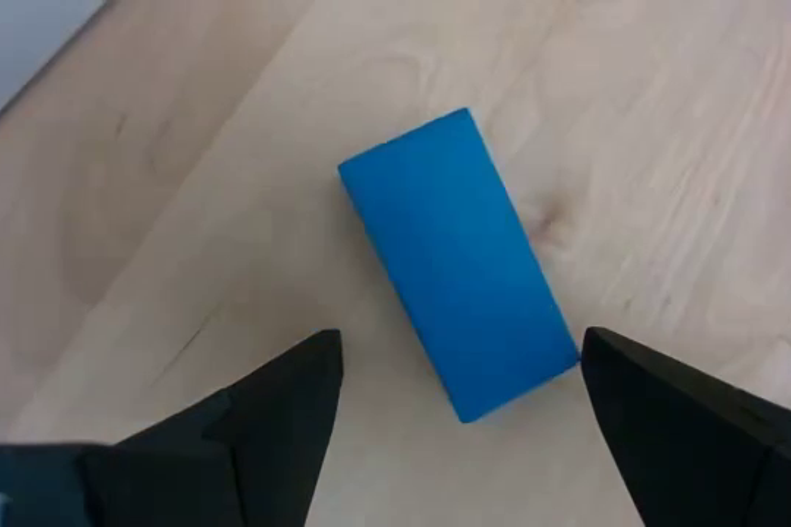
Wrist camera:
For my lab report, what is the width of the blue bar block?
a. 1.3 centimetres b. 2.9 centimetres
b.
Quick question, how long is the blue bar block?
a. 9.8 centimetres b. 2.0 centimetres c. 3.4 centimetres d. 5.7 centimetres
d.
What is the distance between the camera and the blue bar block?
a. 2.3 centimetres b. 19.1 centimetres c. 9.4 centimetres d. 4.6 centimetres
c.
